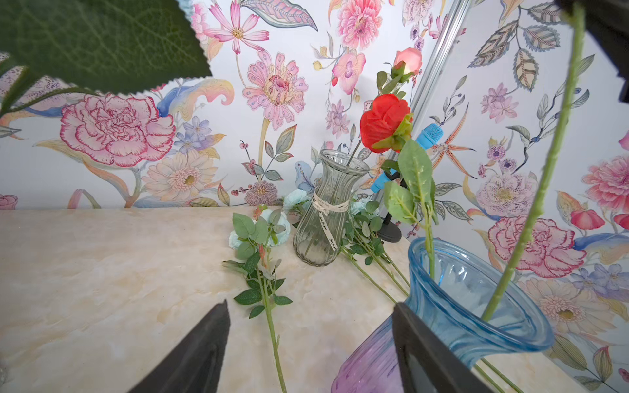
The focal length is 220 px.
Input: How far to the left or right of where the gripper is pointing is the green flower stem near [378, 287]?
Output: For the green flower stem near [378, 287]: 13.9 cm to the right.
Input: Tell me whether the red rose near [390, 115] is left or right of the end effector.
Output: Easy: right.
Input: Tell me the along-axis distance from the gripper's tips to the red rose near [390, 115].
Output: 22.2 cm from the fingertips.
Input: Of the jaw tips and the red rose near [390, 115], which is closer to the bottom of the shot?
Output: The jaw tips are closer to the bottom edge than the red rose near [390, 115].
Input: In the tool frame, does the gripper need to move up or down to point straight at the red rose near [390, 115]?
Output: To aim directly at the red rose near [390, 115], the end effector must shift, in its own frame, up.
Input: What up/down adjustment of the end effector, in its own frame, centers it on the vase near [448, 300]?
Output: The gripper's vertical error to the vase near [448, 300], expressed in its own frame, is 3.9 cm down.
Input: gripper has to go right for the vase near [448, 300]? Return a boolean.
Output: true
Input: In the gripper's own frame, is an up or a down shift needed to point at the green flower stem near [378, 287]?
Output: In the end effector's frame, pointing straight at the green flower stem near [378, 287] requires the gripper to move down.
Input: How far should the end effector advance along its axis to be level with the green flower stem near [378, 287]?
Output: Looks like 26.0 cm.
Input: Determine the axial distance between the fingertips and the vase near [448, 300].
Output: Around 3.8 cm forward.
